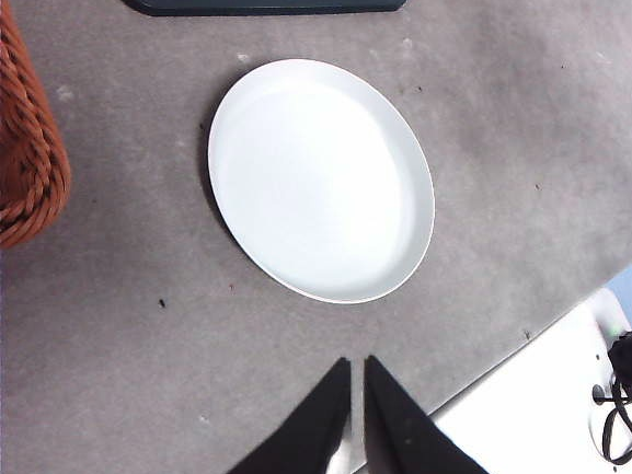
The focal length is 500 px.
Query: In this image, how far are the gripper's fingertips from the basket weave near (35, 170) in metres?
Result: 0.186 meters.
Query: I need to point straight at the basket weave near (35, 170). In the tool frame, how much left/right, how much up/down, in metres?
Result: Left by 0.144 meters, up by 0.028 meters.
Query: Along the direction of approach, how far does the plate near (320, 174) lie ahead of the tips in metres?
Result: 0.265 meters.
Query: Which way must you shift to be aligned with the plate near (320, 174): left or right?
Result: Left.
